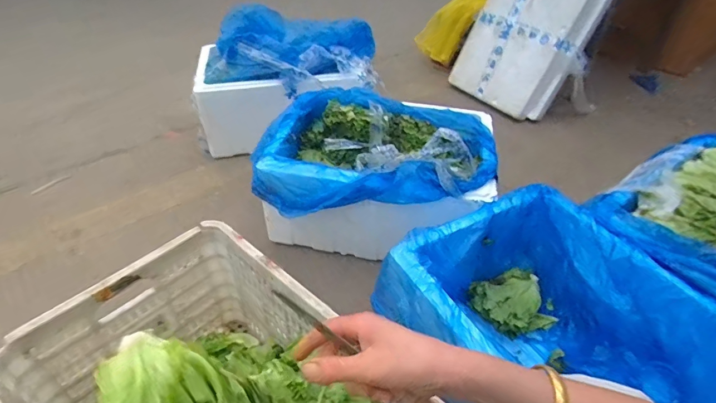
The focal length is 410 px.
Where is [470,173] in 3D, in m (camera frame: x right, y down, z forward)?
(0.294, -0.073, 1.087)

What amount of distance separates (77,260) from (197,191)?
43.4 centimetres

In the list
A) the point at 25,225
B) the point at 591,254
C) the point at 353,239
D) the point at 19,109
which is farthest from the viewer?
the point at 19,109

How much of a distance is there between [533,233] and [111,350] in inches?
37.63

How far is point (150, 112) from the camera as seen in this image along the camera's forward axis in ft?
6.74

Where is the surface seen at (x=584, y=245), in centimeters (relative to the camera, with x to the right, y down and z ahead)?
(50.1, 9.7, 93.0)

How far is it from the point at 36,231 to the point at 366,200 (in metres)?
1.06

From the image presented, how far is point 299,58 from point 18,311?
1100 millimetres

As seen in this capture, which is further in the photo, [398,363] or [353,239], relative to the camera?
[353,239]

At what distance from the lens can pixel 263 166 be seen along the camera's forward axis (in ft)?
3.56

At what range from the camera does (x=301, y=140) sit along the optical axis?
51.06 inches

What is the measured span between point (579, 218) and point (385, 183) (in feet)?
1.45

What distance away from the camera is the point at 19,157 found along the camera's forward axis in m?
1.78

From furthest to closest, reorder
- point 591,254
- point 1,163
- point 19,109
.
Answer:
point 19,109, point 1,163, point 591,254

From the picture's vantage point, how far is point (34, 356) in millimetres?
682

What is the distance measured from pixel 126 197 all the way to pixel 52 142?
0.81 meters

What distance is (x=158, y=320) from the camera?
2.887 ft

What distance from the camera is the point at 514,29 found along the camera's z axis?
1829 millimetres

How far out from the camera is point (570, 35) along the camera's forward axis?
1700 millimetres

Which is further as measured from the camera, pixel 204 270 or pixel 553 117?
pixel 553 117

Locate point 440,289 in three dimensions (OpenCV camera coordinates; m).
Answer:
(0.150, 0.161, 0.764)

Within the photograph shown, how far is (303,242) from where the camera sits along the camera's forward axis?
1.23 metres
